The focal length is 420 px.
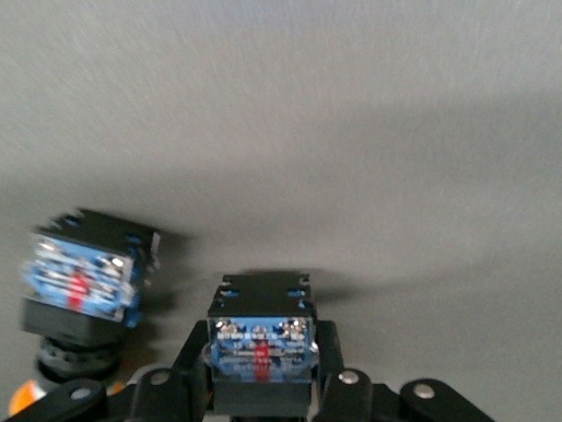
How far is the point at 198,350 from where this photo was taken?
0.14 m

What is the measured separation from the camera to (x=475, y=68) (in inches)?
5.53

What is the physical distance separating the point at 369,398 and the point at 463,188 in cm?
8.4

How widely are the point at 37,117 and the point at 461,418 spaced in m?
0.16

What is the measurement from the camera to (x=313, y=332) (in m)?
0.14

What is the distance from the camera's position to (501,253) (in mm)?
160

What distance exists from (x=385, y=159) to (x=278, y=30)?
58 millimetres

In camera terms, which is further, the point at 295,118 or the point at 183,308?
the point at 183,308

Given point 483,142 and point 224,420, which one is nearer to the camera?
point 483,142

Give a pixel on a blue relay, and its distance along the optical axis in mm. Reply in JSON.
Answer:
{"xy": [259, 348], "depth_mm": 133}

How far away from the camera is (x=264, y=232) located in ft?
0.53

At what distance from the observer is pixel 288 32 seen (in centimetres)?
14.0

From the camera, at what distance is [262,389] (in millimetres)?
134

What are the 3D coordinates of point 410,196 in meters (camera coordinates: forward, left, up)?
(0.155, -0.048, 0.005)

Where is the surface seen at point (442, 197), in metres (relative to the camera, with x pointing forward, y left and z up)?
(0.155, -0.059, 0.005)

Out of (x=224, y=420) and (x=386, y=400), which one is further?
(x=224, y=420)

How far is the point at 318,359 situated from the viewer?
0.455ft

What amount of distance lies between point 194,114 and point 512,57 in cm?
11.0
